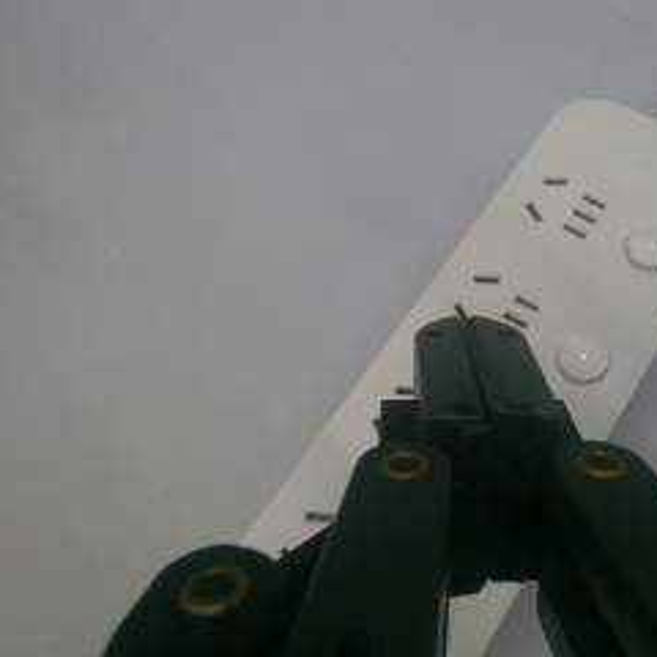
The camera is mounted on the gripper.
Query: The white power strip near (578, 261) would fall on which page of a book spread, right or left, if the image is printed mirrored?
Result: Left
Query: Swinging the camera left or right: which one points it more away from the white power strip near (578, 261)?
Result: Left
